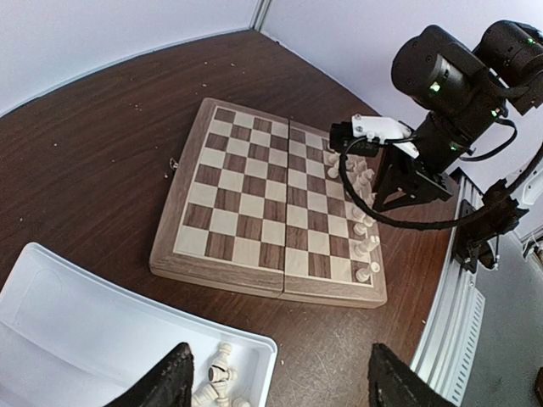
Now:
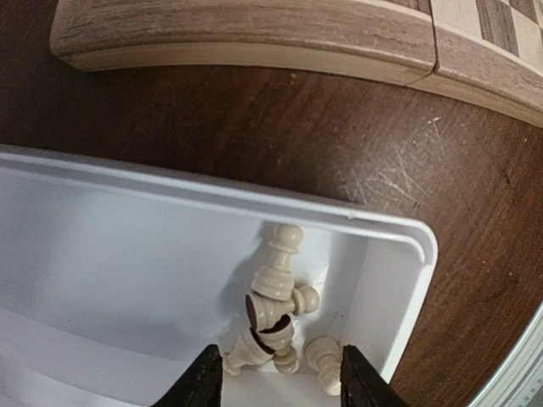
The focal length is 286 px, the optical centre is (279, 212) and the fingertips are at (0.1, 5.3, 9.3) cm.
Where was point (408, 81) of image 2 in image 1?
[276, 296]
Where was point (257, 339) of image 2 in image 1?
[212, 386]
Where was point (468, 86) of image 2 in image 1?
[300, 295]
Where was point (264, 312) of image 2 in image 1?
[216, 373]
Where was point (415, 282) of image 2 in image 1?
[269, 361]
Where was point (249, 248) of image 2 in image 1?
[212, 351]
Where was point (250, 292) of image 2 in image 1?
[211, 366]
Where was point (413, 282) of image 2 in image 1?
[269, 360]
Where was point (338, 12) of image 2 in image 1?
[248, 273]
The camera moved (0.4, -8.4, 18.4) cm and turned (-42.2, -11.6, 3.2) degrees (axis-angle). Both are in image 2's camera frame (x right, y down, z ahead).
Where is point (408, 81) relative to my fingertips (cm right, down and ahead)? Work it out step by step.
Match in image 1: (276, 296)
Lens distortion: too large to triangulate
Estimated depth ≈ 10.3 cm
Right of the camera ≈ 5.4 cm
Down from the camera ≈ -5.4 cm
From the fingertips = (right, down, depth) - fingertips = (5.4, -5.4, 10.3) - (0.1, 5.3, 9.3) = (5.3, -10.7, 1.0) cm
Would the fingertips close on that exact spot? no
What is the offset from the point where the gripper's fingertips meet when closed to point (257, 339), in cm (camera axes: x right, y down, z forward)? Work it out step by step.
Match in image 1: (212, 386)
Lens distortion: too large to triangulate
Estimated depth ≈ 10.4 cm
Right of the camera ≈ -0.9 cm
Down from the camera ≈ 5.0 cm
From the fingertips = (right, down, depth) - fingertips = (-0.9, 5.0, 10.4) - (0.1, 5.3, 9.3) = (-1.0, -0.3, 1.1) cm
Would the fingertips close on that exact spot? maybe
